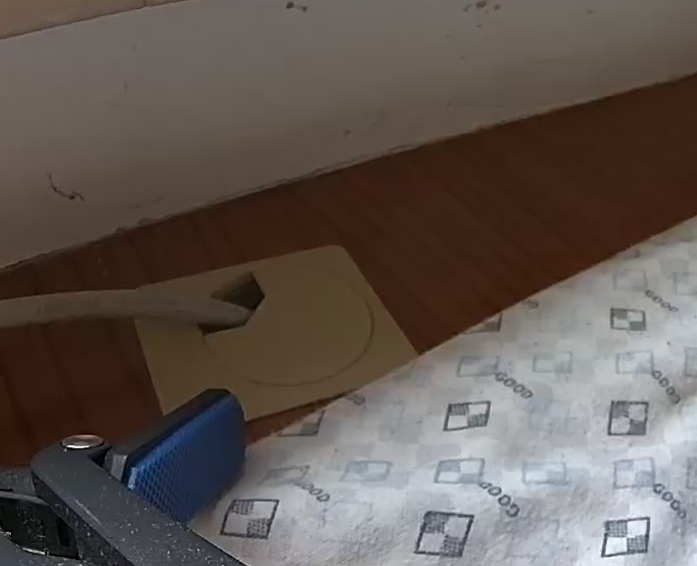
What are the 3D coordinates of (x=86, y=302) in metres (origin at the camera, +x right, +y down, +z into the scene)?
(-0.069, 0.006, 0.190)

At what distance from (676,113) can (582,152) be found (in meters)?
0.072

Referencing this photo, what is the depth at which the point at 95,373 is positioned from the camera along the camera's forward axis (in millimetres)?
187

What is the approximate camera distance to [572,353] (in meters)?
0.183

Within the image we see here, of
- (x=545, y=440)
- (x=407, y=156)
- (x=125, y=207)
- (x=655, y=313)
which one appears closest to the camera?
(x=545, y=440)

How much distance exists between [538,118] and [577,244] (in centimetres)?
8.6

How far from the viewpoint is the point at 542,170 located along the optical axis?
273 mm

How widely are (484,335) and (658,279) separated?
59 mm

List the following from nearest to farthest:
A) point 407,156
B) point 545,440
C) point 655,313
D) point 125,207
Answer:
point 545,440
point 655,313
point 125,207
point 407,156

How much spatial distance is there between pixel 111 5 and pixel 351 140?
0.125m

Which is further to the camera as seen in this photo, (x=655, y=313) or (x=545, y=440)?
(x=655, y=313)

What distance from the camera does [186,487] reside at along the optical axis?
0.390 ft

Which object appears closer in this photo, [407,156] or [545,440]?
[545,440]

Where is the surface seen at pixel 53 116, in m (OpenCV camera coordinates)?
(-0.083, -0.044, 0.196)

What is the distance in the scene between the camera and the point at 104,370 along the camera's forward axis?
188mm

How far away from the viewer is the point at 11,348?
0.626 ft

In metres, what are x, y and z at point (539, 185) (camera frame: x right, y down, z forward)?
(0.068, -0.035, 0.265)

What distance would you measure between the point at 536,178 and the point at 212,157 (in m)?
0.117

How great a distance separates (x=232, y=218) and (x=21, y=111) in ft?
0.254

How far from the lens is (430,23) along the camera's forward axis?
24.9 cm

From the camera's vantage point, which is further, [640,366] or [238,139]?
[238,139]

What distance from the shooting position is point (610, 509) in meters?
0.147

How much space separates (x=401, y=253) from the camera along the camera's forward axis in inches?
9.09
